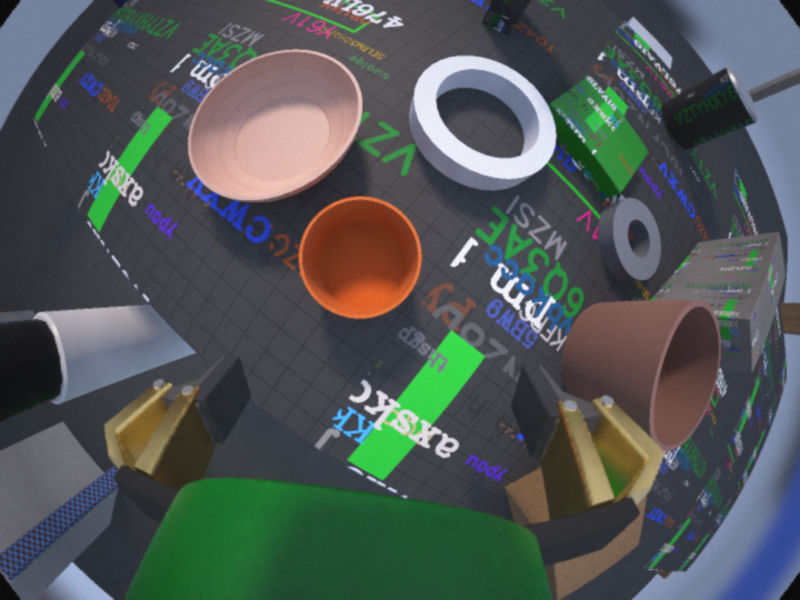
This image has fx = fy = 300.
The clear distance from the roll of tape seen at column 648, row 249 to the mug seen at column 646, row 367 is 2.2 centimetres.
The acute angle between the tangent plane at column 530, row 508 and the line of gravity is 0°.
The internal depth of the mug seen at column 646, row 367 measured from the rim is 8.9 centimetres.
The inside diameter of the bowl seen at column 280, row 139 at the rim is 10.8 centimetres.
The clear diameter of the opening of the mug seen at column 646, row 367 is 8.6 centimetres.
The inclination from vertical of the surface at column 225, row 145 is 50°.
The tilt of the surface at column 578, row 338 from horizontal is 86°.
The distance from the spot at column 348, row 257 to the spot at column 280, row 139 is 9.6 centimetres.
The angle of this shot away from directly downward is 6°.
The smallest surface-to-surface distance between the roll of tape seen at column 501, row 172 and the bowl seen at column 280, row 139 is 3.4 centimetres.
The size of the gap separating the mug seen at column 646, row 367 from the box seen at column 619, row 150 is 8.5 centimetres.
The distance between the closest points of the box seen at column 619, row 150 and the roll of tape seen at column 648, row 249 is 0.6 centimetres.
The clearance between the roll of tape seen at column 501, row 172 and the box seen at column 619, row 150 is 0.5 centimetres.
